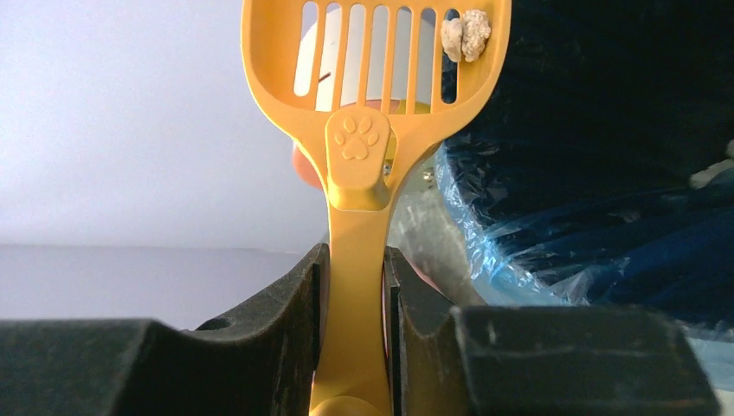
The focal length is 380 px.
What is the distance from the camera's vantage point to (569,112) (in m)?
0.24

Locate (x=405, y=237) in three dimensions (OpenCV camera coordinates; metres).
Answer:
(0.059, 0.057, 0.702)

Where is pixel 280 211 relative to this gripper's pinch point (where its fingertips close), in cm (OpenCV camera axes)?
(-22.9, -0.4, 79.9)

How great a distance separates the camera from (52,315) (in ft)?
2.65

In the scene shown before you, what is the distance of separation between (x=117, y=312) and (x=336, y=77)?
953 millimetres

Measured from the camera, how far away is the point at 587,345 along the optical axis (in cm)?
3.3

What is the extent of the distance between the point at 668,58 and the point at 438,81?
18.5 cm

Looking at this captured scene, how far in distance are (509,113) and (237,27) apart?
45.2 centimetres

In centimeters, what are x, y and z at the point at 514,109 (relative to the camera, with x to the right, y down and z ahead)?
(8.4, -5.8, 22.5)

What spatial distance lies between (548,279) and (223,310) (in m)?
0.97

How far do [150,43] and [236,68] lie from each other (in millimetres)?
118

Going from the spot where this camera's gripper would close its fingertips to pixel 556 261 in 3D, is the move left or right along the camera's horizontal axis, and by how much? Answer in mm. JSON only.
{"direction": "right", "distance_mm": 77}

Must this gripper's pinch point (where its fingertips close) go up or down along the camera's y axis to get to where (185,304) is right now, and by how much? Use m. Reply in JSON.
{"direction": "down", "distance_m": 0.226}

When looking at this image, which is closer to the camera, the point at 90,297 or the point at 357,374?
the point at 357,374

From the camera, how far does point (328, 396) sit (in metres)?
0.12

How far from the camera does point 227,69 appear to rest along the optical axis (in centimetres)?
58.0

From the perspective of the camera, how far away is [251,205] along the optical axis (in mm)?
902

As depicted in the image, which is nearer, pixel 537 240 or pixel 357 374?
pixel 357 374

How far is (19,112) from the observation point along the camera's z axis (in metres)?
0.58

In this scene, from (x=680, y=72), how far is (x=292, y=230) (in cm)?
90.8

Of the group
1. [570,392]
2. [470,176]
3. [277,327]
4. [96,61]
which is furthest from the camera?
[96,61]

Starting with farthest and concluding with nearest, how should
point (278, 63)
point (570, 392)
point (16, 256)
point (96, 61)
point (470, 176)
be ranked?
point (16, 256), point (96, 61), point (470, 176), point (278, 63), point (570, 392)

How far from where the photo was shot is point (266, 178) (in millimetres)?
824

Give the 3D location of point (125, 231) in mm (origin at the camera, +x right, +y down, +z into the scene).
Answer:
(-605, 62, 906)

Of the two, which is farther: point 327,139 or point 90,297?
point 90,297

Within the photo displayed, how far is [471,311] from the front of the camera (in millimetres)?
35

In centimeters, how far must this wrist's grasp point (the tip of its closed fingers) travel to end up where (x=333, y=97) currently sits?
6.8
